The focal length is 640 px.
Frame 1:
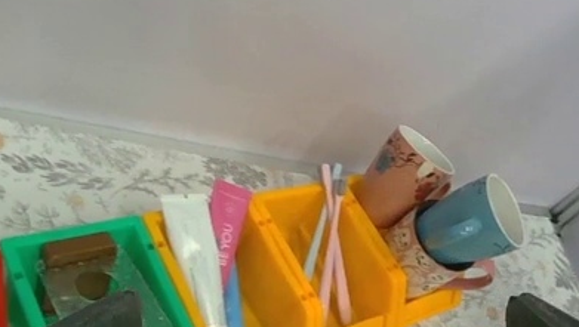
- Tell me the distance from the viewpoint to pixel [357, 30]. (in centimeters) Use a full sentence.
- The camera sees pixel [357, 30] at a depth of 70.9 centimetres.
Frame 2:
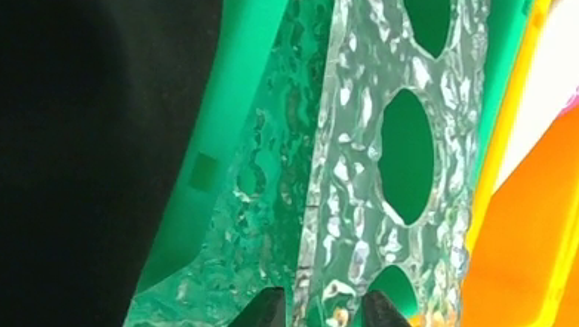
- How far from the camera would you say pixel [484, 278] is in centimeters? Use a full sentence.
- In this image, the depth of pixel [484, 278] is roughly 31.5 centimetres.
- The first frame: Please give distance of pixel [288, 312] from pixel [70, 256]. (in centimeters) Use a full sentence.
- The estimated distance from pixel [70, 256] to pixel [288, 312] is 21.0 centimetres.
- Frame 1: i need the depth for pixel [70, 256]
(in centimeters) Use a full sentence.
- The depth of pixel [70, 256] is 52.4 centimetres.
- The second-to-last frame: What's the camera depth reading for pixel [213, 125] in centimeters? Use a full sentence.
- The range from the camera to pixel [213, 125] is 78.4 centimetres.
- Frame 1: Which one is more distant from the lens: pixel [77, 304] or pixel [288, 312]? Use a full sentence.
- Of the pair pixel [77, 304] and pixel [288, 312], the one farther out is pixel [288, 312].
